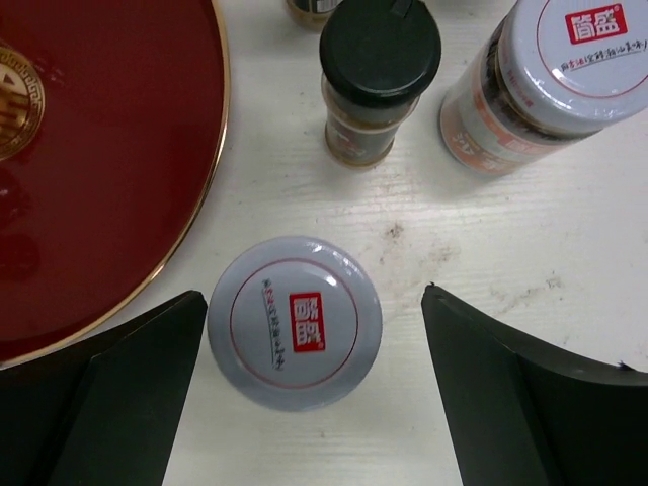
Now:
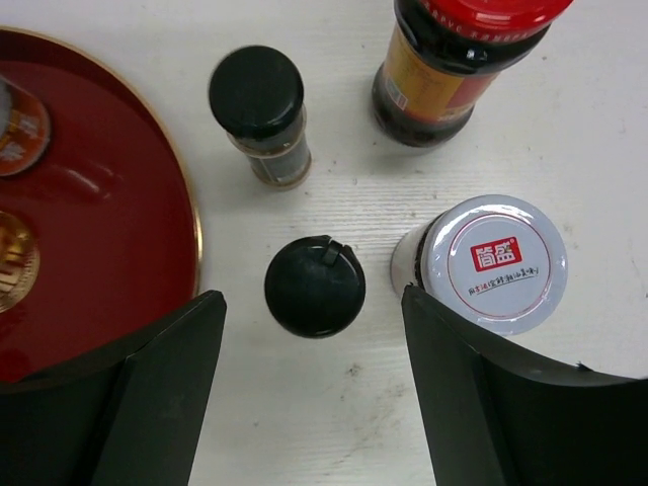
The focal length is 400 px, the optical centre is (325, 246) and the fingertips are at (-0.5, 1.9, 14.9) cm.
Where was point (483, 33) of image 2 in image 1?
out of view
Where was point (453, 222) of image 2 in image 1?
out of view
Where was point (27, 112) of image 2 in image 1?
out of view
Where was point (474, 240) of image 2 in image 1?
[569, 7]
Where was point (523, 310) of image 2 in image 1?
[626, 91]
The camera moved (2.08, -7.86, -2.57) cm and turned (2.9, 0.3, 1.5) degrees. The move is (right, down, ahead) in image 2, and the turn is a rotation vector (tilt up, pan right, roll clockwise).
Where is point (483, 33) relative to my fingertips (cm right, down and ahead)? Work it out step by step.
Same point in image 1: out of view, so can't triangulate
Depth by eye: about 14.4 cm
Right of the camera: about 5.8 cm
Down from the camera: about -7.8 cm
Offset = (right, down, depth) - fingertips = (5.8, -7.8, 14.4) - (-0.5, 1.9, 14.9) = (6.3, -9.7, -0.5) cm
Would closing now pinch that exact spot? no
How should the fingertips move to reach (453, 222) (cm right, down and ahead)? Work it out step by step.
Same point in image 1: out of view, so can't triangulate
Depth by eye: about 17.3 cm
Right of the camera = (x - centre x) * depth / focal length = (453 - 325) * 17.3 / 400 = 5.5 cm
Down from the camera = (y - centre y) * depth / focal length = (222 - 246) * 17.3 / 400 = -1.0 cm
Offset = (right, down, depth) - fingertips = (5.5, -1.0, 17.3) - (-0.5, 1.9, 14.9) = (6.0, -2.9, 2.4) cm
Would closing now pinch that exact spot? no
